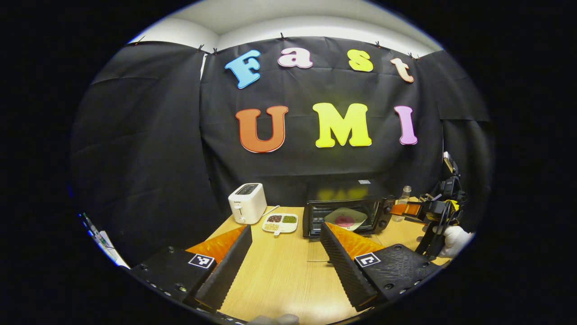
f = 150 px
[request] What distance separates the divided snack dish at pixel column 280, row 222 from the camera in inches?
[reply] 23.5
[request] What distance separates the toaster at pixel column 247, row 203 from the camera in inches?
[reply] 22.2
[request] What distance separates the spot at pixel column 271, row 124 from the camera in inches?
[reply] 31.3
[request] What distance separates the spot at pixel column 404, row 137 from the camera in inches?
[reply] 27.2
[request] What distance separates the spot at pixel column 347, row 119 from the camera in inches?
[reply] 29.5
